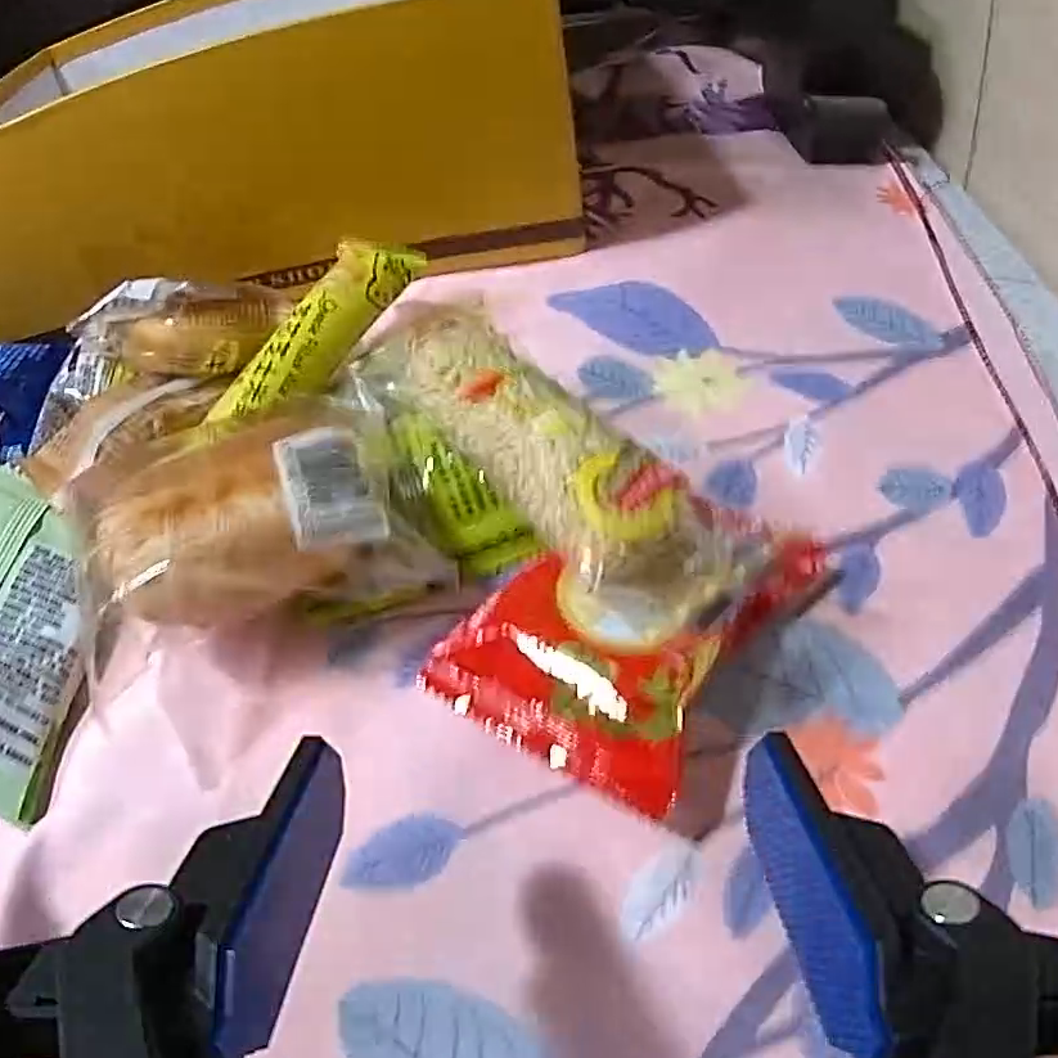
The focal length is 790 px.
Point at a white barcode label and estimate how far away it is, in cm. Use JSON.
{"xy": [325, 489], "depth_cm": 16.9}
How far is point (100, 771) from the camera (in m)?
0.18
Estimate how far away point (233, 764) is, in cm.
18.1
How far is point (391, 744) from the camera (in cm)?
18.2
